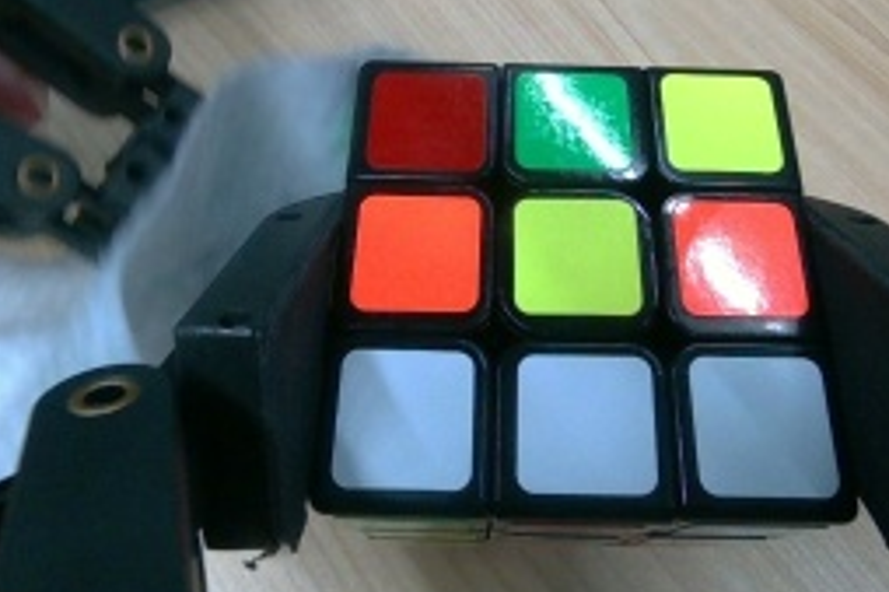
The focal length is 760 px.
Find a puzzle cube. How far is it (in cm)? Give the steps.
Position in the image: (582, 285)
Edges: (337, 301), (820, 301)
Span in the image = 820 − 337 = 483 px
Physical span ≈ 4.9 cm
Depth = focal length × physical span / span in the image = 760 × 4.9 / 483 = 7.7 cm
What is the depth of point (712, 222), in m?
0.081
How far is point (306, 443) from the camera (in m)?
0.070
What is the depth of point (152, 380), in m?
0.062
